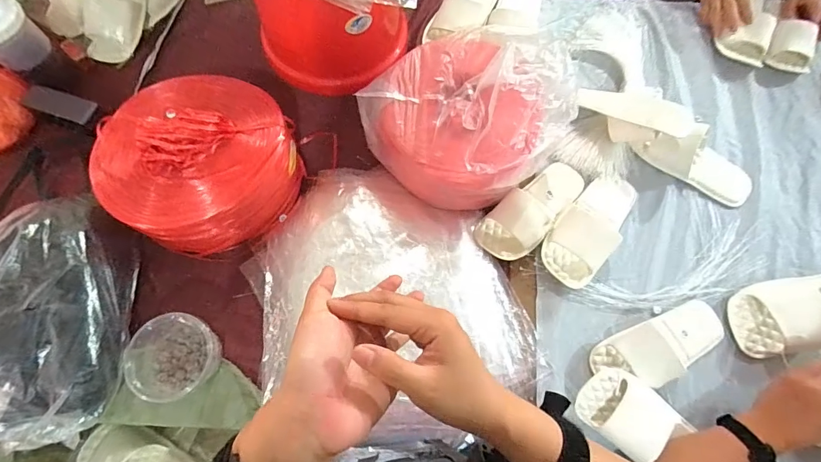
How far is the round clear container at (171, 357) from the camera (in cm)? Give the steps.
Edge pixels: (122, 357), (221, 357)
Real size parallel to the image plane ≈ 14.5 cm
Size in the image = 221 − 122 = 99 px
Focal length ≈ 390 px
Distance = focal length × real size ÷ size in the image = 390 × 14.5 ÷ 99 = 57.1 cm
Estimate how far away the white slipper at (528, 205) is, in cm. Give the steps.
Edge pixels: (488, 252), (573, 168)
Real size parallel to the image plane ≈ 21.1 cm
Size in the image = √((573 − 488)² + (252 − 168)²) = 120 px
Distance = focal length × real size ÷ size in the image = 390 × 21.1 ÷ 120 = 68.6 cm
